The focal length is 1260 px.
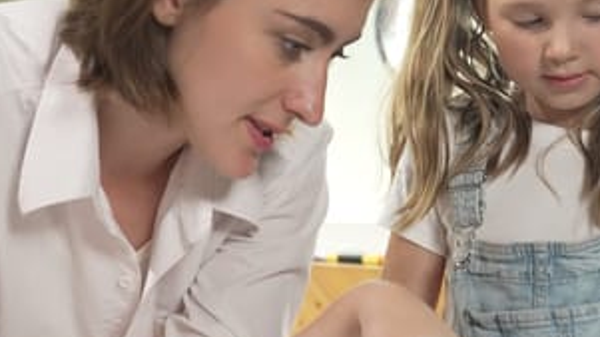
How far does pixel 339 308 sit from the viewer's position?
105 centimetres

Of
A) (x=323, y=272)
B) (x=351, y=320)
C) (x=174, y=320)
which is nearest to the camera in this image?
(x=351, y=320)

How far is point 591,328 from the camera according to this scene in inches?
50.5

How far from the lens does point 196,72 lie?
115cm

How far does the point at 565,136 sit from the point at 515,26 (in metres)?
0.16

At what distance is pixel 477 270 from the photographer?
52.6 inches

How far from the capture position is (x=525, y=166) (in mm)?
1364

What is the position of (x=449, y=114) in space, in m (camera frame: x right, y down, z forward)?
(0.17, -0.06, 1.41)

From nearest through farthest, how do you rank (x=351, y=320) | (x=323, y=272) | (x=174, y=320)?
(x=351, y=320) → (x=174, y=320) → (x=323, y=272)

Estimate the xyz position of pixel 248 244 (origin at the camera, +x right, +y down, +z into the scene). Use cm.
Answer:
(-5, 8, 125)

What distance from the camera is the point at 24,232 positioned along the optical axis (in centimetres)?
119

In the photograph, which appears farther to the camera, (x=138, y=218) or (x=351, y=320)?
(x=138, y=218)

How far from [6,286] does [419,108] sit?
1.61 ft

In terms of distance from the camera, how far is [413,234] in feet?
4.54

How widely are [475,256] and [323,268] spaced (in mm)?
1157

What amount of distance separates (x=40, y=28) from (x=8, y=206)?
176 mm

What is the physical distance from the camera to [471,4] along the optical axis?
1.40 m

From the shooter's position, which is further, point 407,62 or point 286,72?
point 407,62

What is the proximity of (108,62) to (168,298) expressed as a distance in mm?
252

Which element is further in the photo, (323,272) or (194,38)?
(323,272)

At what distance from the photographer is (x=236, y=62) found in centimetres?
111

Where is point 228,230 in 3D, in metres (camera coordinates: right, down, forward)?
(-0.07, 0.06, 1.25)

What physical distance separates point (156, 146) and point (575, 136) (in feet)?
1.47
